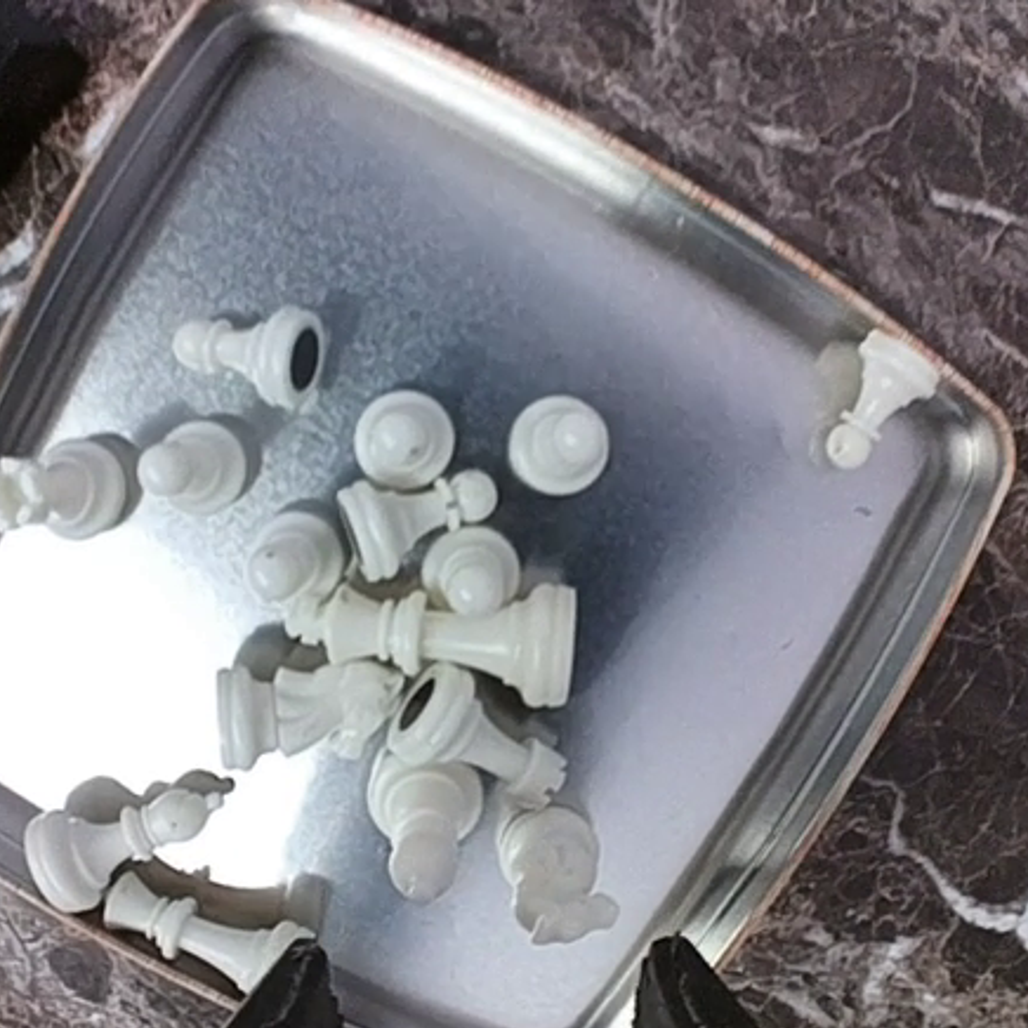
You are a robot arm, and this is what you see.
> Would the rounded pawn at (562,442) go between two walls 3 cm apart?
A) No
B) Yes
B)
